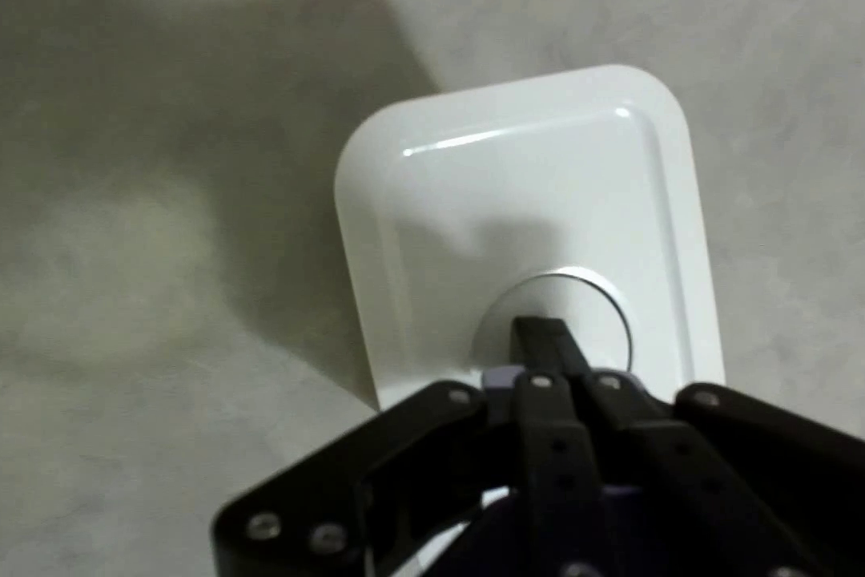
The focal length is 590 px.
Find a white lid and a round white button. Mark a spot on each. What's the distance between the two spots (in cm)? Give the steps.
White lid: at (509, 184), depth: about 16.1 cm
Round white button: at (582, 301), depth: about 17.1 cm
Difference in the image plane: about 3.9 cm
Depth difference = 17.1 - 16.1 = 1.0 cm
Total distance = sqrt(difference in the image plane^2 + depth difference^2) = sqrt(3.9^2 + 1.0^2) = 4.0 cm
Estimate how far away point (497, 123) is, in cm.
15.8
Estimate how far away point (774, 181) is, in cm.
36.1
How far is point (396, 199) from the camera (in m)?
0.16
